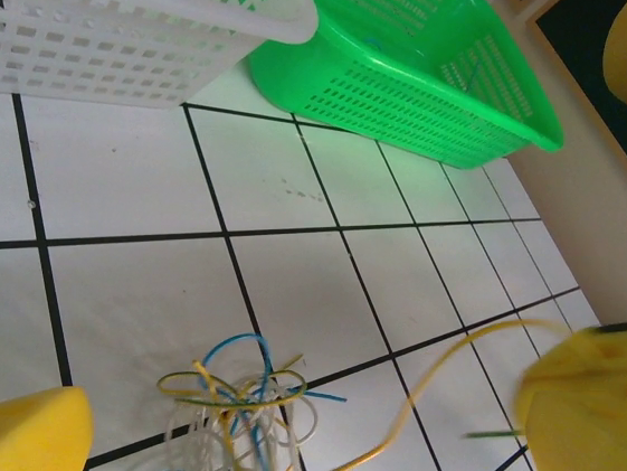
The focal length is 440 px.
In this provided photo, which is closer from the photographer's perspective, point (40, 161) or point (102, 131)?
point (40, 161)

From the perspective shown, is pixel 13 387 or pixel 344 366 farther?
pixel 344 366

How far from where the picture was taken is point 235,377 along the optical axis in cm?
22.7

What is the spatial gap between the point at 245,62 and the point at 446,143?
206 millimetres

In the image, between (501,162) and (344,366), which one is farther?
(501,162)

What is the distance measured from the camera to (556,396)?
0.087 metres

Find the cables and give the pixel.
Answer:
[235,424]

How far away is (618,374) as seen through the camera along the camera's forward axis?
0.391ft

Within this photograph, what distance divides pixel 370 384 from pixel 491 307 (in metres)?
0.189

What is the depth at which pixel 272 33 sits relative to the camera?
210 mm

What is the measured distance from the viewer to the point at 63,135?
23.4cm

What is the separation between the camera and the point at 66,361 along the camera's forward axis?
0.184m

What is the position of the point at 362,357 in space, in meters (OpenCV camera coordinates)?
(0.032, 0.080, 0.288)

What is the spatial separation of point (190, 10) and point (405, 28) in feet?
1.514

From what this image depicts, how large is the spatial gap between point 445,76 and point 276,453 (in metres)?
0.524

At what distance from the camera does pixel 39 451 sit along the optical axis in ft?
0.245

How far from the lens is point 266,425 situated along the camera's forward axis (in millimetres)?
223

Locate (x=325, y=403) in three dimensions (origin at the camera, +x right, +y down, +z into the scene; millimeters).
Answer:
(7, 97, 253)
